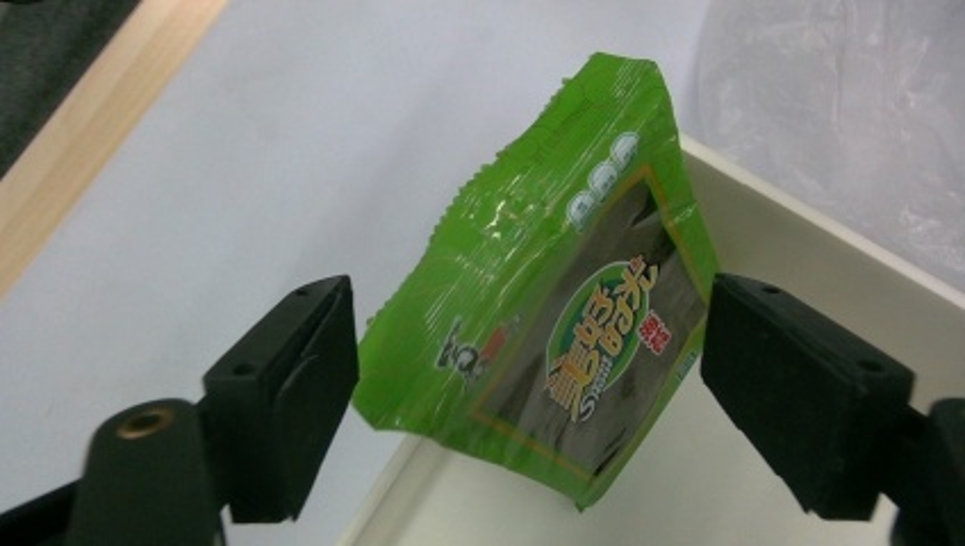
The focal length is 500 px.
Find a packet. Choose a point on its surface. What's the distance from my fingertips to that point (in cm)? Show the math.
Where the fingertips would meet: at (524, 306), depth ≈ 11.4 cm
Packet: at (547, 319), depth ≈ 13.7 cm
Ahead = object depth − fingertip depth = 13.7 − 11.4 = 2.3 cm
Right of the fingertips ≈ 0.8 cm
Down from the fingertips ≈ 0.5 cm
Straight-line distance = √(ahead² + right² + down²) = √(2.3² + 0.8² + 0.5²) = 2.5 cm
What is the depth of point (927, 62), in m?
0.241
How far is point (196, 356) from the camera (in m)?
0.236
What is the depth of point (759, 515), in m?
0.215
